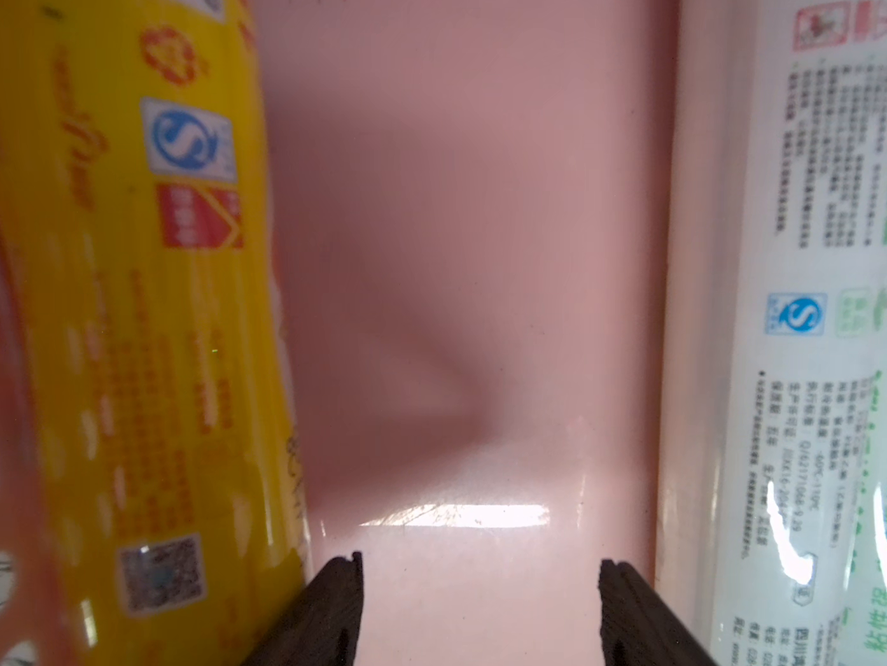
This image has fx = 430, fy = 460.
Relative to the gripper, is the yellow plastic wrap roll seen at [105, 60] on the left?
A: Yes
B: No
A: Yes
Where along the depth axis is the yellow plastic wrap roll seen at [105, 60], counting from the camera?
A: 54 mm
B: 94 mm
A: 54 mm
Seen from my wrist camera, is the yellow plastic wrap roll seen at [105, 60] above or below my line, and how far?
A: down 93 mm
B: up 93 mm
B: up 93 mm
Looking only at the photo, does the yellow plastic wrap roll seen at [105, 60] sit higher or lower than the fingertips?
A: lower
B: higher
B: higher
